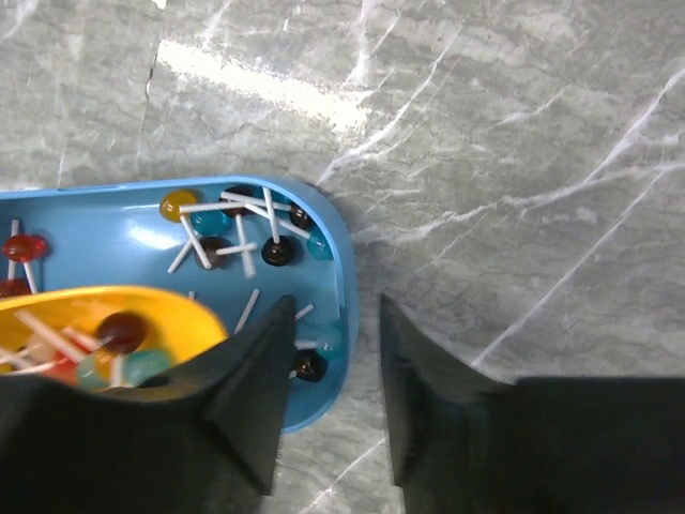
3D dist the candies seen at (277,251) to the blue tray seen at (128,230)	78 millimeters
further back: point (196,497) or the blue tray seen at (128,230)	The blue tray seen at (128,230)
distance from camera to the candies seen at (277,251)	178 millimeters
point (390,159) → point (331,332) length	79 millimeters
